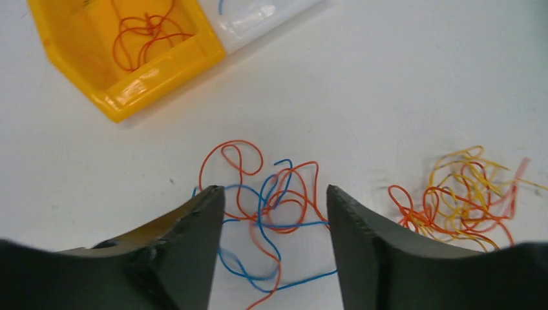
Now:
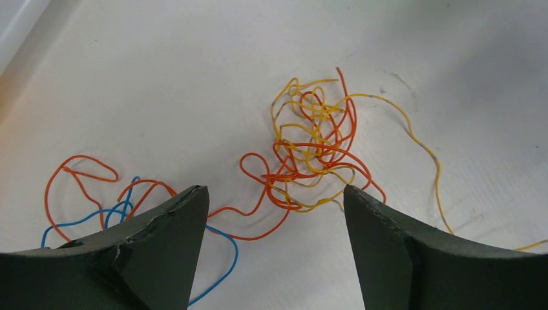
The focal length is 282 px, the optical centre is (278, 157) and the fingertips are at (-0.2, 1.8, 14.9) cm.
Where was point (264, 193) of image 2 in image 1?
[402, 221]
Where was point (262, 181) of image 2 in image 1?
[404, 211]
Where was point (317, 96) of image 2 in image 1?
[485, 172]
